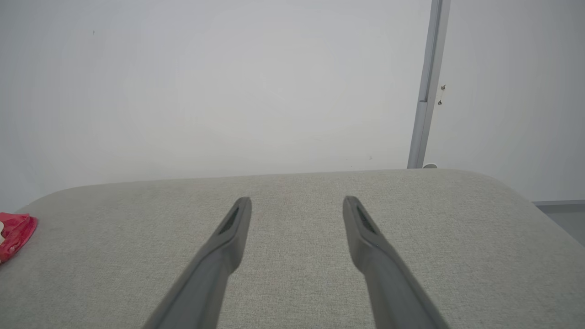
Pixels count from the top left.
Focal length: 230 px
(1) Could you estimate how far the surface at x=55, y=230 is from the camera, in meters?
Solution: About 0.389m.
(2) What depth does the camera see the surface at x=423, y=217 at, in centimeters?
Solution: About 32.4cm.
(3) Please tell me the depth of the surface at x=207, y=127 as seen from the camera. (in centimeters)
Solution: About 61.6cm.
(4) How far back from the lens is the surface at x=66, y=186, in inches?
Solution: About 29.2in.
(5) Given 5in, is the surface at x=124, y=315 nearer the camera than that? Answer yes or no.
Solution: No.
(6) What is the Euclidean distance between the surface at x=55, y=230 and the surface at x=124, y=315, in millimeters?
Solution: About 288mm.
